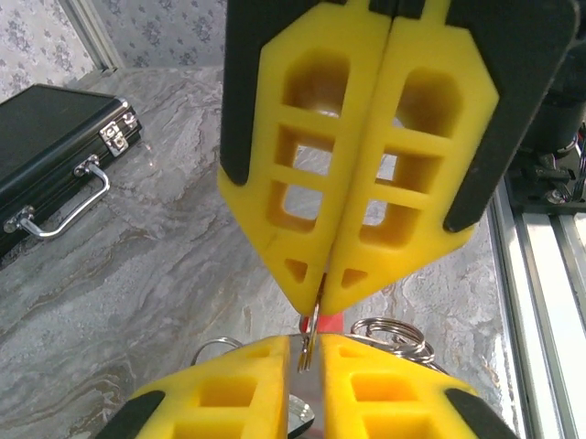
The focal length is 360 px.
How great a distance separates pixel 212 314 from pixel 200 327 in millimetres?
15

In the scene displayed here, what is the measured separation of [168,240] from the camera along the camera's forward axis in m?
0.371

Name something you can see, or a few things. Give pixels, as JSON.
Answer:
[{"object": "keyring", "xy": [312, 331]}]

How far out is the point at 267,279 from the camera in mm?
322

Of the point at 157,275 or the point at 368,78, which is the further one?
the point at 157,275

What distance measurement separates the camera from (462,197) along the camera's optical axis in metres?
0.066

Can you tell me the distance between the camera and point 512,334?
0.259 metres

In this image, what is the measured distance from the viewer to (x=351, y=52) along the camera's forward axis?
5.9cm

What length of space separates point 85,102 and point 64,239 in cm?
19.4

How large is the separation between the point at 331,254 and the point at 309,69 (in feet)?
0.122

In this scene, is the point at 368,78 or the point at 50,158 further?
the point at 50,158

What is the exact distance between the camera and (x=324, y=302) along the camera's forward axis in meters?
0.081

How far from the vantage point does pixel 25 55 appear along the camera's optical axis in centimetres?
62.8

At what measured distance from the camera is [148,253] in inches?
14.29

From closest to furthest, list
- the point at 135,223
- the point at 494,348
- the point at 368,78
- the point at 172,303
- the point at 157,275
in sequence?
the point at 368,78 → the point at 494,348 → the point at 172,303 → the point at 157,275 → the point at 135,223

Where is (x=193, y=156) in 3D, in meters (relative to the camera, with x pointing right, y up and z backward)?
(-0.135, 0.082, -0.466)

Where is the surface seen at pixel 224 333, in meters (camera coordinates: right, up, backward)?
(-0.059, -0.093, -0.293)

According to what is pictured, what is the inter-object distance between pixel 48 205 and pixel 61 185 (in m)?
0.027
